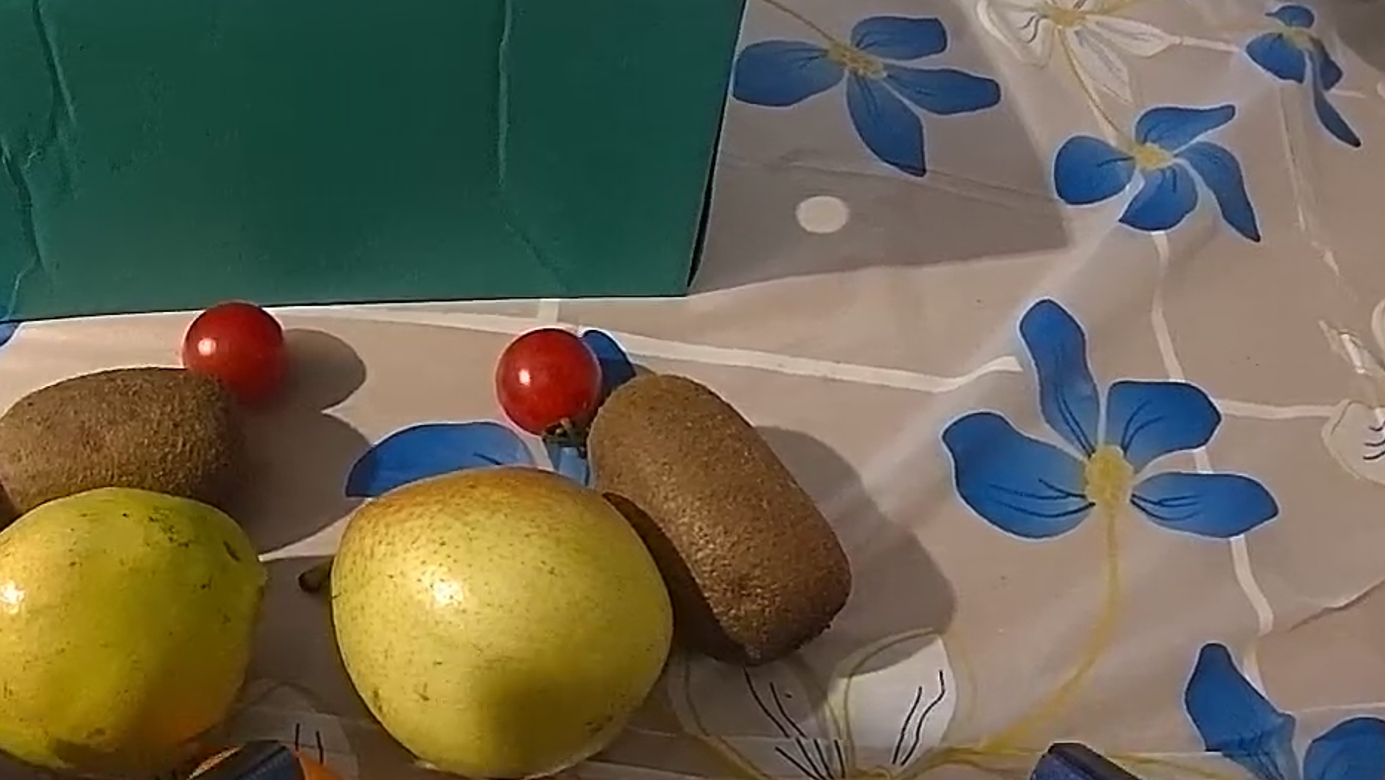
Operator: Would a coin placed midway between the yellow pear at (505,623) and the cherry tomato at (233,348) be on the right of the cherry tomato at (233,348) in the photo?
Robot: yes
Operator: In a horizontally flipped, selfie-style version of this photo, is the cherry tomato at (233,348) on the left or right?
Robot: right
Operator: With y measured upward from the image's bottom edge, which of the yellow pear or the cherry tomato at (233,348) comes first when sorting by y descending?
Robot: the cherry tomato
